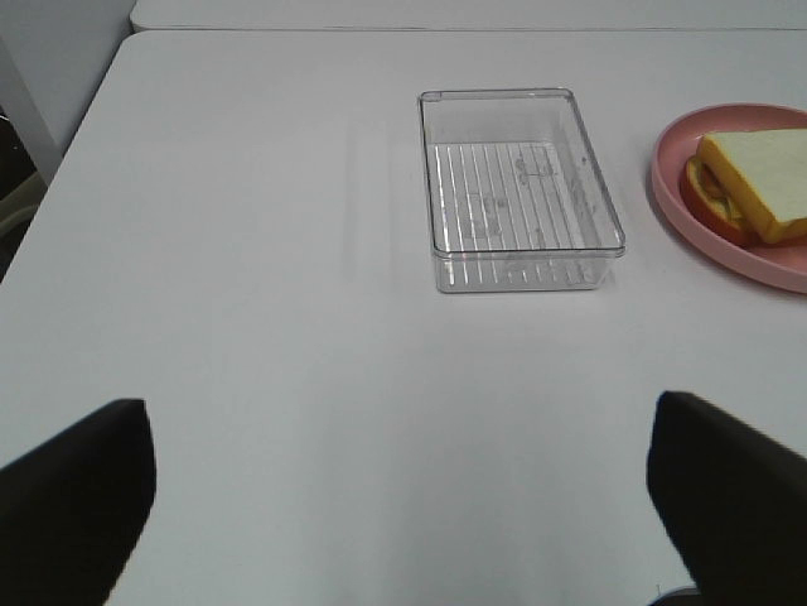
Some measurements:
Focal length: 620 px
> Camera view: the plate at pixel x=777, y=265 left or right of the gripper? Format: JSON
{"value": "right"}
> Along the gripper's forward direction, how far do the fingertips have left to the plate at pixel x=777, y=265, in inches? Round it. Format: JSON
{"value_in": 12}
